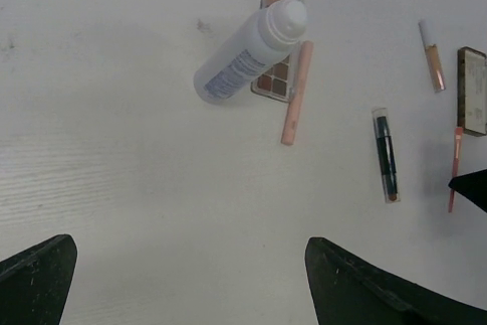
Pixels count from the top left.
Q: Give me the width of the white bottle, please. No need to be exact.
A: 41 mm or so.
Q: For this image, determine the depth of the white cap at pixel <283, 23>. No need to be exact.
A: Its depth is about 280 mm.
